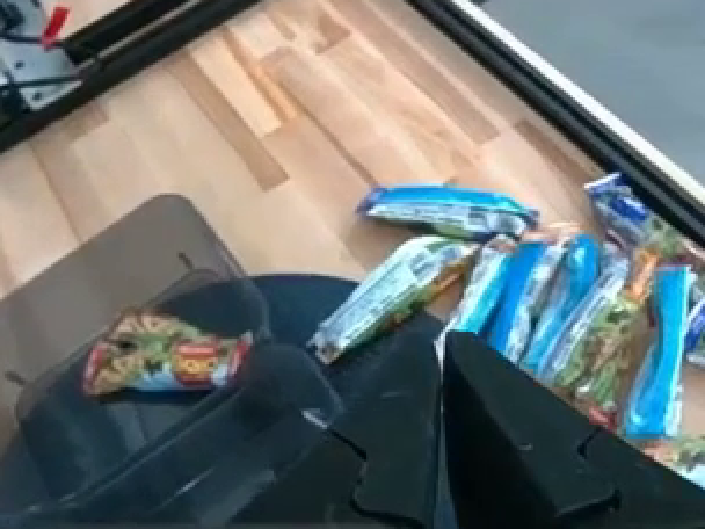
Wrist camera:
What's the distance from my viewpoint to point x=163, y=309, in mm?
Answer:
542 millimetres
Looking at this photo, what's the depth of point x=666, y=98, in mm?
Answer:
1589 millimetres
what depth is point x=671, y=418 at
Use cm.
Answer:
43.8 centimetres
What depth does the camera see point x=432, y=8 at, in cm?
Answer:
65.8 centimetres
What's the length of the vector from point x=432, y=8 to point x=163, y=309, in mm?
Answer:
348 millimetres
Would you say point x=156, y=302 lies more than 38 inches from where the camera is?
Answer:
No
